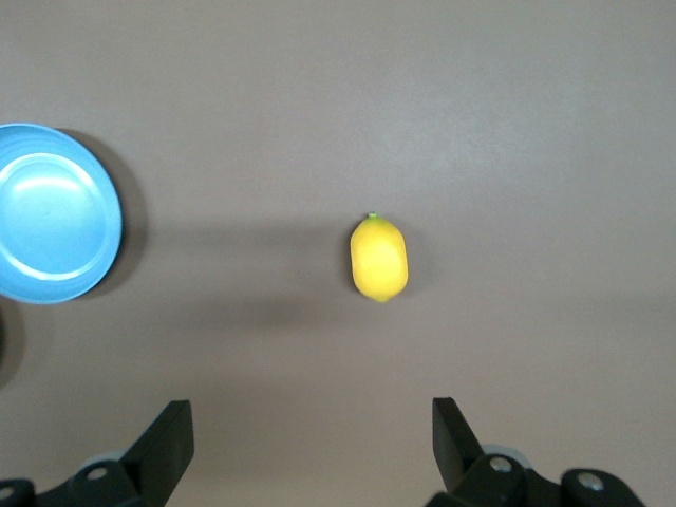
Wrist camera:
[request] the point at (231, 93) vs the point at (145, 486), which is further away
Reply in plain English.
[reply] Measured from the camera, the farther of the point at (231, 93) and the point at (145, 486) is the point at (231, 93).
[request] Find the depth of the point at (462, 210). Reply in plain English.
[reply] The camera sees the point at (462, 210) at a depth of 44.5 cm.
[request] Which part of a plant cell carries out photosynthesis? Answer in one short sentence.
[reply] The chloroplast carries out photosynthesis.
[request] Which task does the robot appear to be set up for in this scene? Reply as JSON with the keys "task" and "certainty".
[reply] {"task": "picking up the lemon, perhaps to put it on the plate", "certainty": "likely"}
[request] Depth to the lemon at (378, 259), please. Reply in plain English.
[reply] Looking through the camera, the lemon at (378, 259) is about 39.8 cm away.
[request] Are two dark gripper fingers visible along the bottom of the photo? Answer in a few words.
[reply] Yes, both are visible
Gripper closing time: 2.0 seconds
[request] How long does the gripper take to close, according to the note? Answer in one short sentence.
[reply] The gripper takes 2.0 seconds to close.
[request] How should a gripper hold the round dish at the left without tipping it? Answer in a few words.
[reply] Grip the rim, keep level
